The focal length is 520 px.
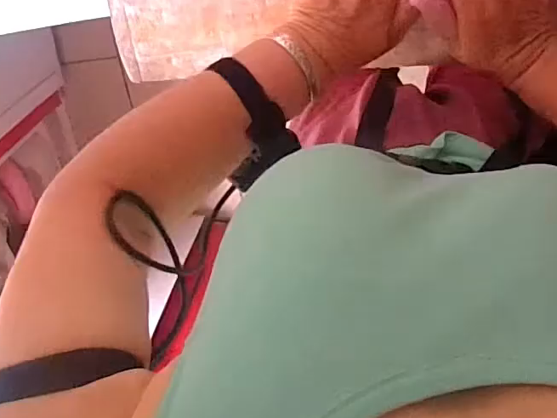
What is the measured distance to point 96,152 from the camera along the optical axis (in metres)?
0.34

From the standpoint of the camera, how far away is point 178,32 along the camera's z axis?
20.65 inches

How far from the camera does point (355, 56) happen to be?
0.42 m

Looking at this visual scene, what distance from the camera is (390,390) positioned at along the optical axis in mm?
185

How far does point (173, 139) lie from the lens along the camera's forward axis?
35.8 cm

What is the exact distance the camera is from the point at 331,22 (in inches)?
15.98
